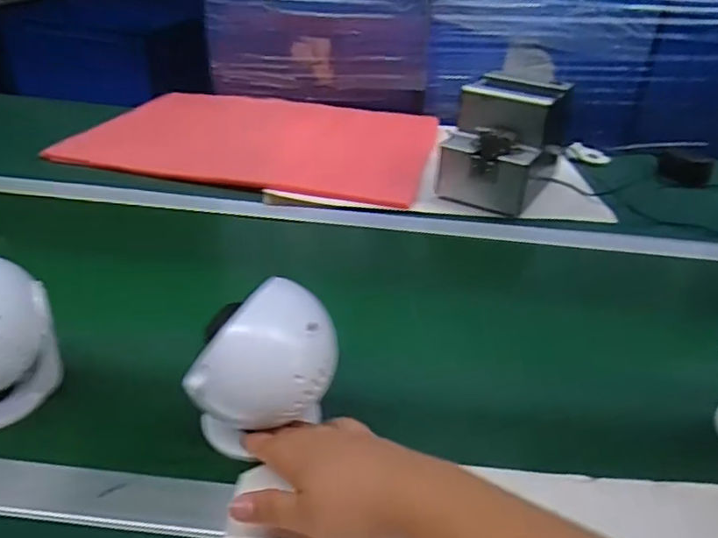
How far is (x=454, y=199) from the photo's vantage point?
32.83 inches

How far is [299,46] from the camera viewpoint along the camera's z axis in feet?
3.683

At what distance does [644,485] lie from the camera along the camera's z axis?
0.421 metres

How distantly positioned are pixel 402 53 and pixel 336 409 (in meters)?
0.729

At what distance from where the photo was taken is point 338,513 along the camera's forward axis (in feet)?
1.094

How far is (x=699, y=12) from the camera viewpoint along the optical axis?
41.23 inches

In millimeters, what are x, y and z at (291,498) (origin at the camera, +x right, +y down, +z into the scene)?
(-40, 137, 358)

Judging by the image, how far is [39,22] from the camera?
2142 mm

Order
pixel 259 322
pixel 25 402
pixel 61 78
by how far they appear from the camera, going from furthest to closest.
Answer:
1. pixel 61 78
2. pixel 25 402
3. pixel 259 322

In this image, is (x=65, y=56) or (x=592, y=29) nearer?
(x=592, y=29)

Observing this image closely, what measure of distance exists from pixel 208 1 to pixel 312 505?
102.1 centimetres

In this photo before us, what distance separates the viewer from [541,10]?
42.05 inches

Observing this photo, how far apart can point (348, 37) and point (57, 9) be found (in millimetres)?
1555

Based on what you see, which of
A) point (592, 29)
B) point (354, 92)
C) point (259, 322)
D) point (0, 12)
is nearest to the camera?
point (259, 322)

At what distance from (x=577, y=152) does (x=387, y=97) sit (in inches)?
15.08

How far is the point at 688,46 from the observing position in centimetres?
108.1

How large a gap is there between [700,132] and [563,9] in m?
0.376

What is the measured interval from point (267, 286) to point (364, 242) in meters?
0.797

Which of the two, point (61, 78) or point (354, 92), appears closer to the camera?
point (354, 92)

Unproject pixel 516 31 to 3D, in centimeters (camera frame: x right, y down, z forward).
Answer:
(29.1, -43.8, 109.4)

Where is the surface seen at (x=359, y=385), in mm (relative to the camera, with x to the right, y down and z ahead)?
(2, 239, 1228)

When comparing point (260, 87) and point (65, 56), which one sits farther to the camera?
point (65, 56)

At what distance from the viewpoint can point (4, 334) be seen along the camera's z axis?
0.420m
